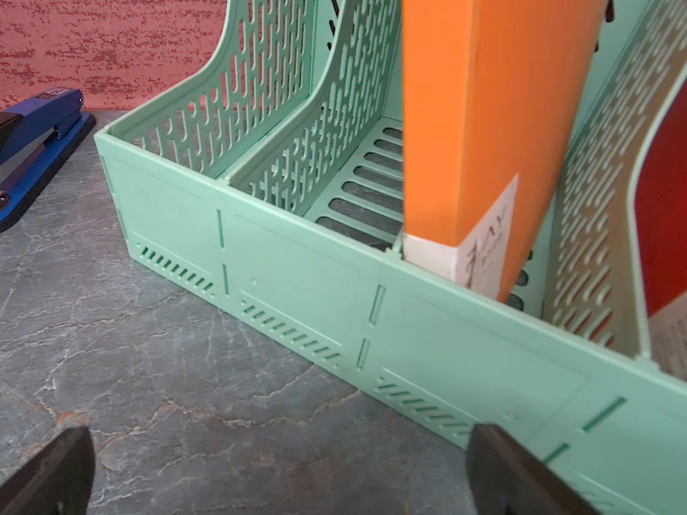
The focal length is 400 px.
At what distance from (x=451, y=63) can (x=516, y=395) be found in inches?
4.59

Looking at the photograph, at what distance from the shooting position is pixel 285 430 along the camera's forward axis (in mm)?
198

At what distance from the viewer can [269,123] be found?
34.1 cm

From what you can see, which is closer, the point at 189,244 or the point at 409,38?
the point at 409,38

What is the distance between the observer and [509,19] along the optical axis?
122mm

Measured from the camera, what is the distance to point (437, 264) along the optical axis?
0.502ft

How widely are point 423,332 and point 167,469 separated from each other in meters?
0.13

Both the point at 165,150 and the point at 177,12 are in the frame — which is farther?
the point at 177,12

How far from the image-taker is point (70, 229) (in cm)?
26.1

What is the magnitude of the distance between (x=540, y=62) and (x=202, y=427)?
8.23 inches

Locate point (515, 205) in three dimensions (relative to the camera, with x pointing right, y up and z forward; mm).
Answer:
(75, 23, 195)

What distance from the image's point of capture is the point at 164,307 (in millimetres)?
232

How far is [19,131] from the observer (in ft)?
0.83

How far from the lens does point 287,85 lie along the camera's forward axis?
34.9 cm

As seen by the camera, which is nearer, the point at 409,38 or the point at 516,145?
the point at 409,38

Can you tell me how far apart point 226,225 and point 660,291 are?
0.587 ft

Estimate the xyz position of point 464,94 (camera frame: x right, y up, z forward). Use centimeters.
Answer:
(3.2, 4.2, 11.4)
